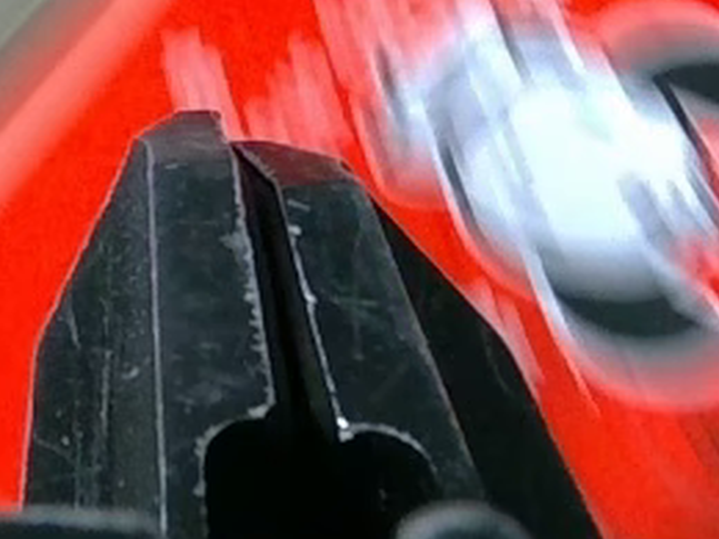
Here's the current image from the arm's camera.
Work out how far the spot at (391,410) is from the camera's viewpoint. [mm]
Estimated at 67 millimetres.
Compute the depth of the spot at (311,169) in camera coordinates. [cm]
The depth is 9 centimetres.
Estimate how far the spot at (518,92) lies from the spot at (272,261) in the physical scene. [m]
0.12 metres or so.
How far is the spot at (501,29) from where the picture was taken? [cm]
I'd say 19 centimetres.
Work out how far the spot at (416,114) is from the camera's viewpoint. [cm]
I'd estimate 18 centimetres.
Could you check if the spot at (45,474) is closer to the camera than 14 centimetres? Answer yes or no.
Yes
